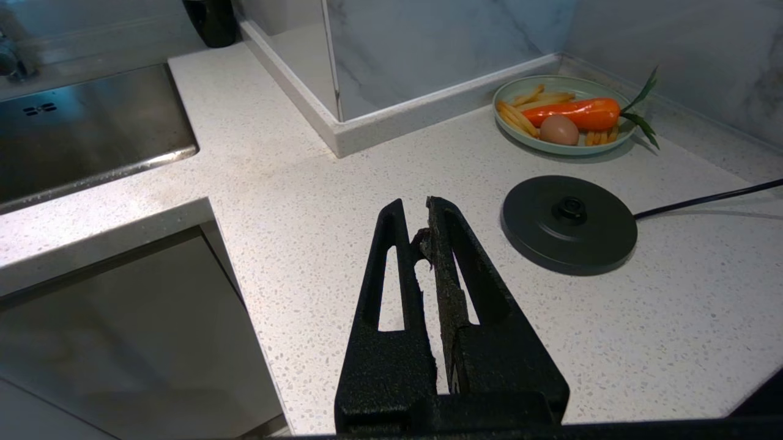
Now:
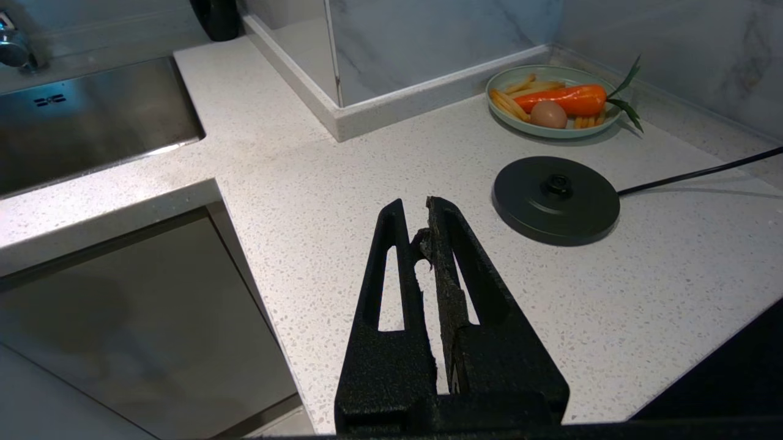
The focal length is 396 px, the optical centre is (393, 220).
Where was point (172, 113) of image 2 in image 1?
[167, 122]
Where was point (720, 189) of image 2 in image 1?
[743, 212]
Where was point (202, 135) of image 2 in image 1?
[196, 149]
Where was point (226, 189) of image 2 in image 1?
[219, 210]
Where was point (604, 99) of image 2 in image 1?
[618, 113]
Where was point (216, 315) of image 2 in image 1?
[211, 333]
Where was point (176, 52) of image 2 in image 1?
[171, 59]
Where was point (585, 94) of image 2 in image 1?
[598, 108]
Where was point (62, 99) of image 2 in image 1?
[53, 108]
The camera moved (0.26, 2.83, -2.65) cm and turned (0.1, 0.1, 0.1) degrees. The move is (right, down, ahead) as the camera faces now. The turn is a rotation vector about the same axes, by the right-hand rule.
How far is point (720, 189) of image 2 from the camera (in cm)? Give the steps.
Same point in image 1: (743, 212)
Lens distortion: small
Without the rotation = (743, 212) rotated by (-0.1, -0.1, -0.1) degrees = (742, 212)
Parallax in y = 212 − 189 = 23 px
Pixels from centre = 212 − 220 = -8 px
Depth = (focal length × move down − pixels from centre × move ahead) ÷ parallax = (396 × 2.83 − (-8) × (-2.65)) ÷ 23 = (1120.68 − 21.2) ÷ 23 = 1099.48 ÷ 23 = 47.8 cm
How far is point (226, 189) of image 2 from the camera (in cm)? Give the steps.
Same point in image 1: (219, 210)
Lens distortion: small
Without the rotation = (219, 210) rotated by (-0.1, -0.1, -0.1) degrees = (218, 211)
Parallax in y = 211 − 189 = 22 px
Pixels from centre = 211 − 220 = -9 px
Depth = (focal length × move down − pixels from centre × move ahead) ÷ parallax = (396 × 2.83 − (-9) × (-2.65)) ÷ 22 = (1120.68 − 23.85) ÷ 22 = 1096.83 ÷ 22 = 49.9 cm
